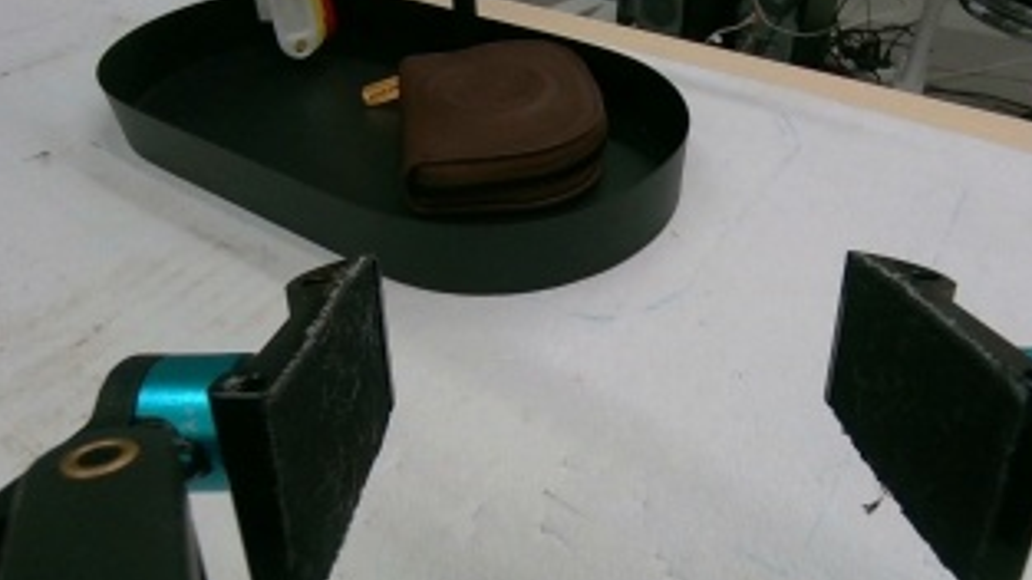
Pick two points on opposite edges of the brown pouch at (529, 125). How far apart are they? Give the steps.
Physical size: about 8.0 cm
Endpoints: (405, 130), (606, 122)
Size in pixels = sqrt((606 - 405)^2 + (130 - 122)^2) = 201 px
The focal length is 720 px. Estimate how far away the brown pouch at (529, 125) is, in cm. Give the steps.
Depth = focal length * physical size / size in pixels = 720 * 8.0 / 201 = 28.7 cm
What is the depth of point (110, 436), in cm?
7.0
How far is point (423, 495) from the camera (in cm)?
19.4
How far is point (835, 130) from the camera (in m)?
0.332
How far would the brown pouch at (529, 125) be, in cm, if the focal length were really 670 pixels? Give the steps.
Depth = focal length * physical size / size in pixels = 670 * 8.0 / 201 = 26.7 cm
